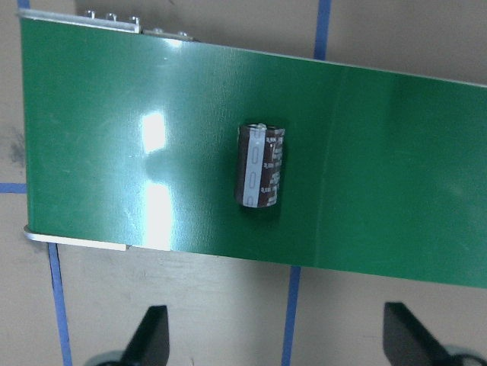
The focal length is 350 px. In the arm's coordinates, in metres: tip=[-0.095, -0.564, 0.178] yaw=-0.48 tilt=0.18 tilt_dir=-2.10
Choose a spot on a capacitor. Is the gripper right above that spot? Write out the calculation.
Capacitor: pixel (261, 141)
Where the gripper would land: (263, 222)
Offset right in the picture: about -0.002 m
Offset up in the picture: about 0.063 m
Picture right, in the arm's axes = (cos(yaw), sin(yaw)) = (cos(-0.48), sin(-0.48)) = (0.887, -0.462)
Picture up, in the arm's axes = (-sin(yaw), cos(yaw)) = (0.462, 0.887)
Move = offset right * picture right + offset up * picture up = -0.002 * (0.887, -0.462) + 0.063 * (0.462, 0.887) = (0.027, 0.057) m
Target = tip + move = (-0.095, -0.564) + (0.027, 0.057) = (-0.068, -0.507) m
Distance to move = sqrt(0.027^2 + 0.057^2) = 0.063 m
Lined up (within 0.02 m)? 0.063 >= 0.02, so no
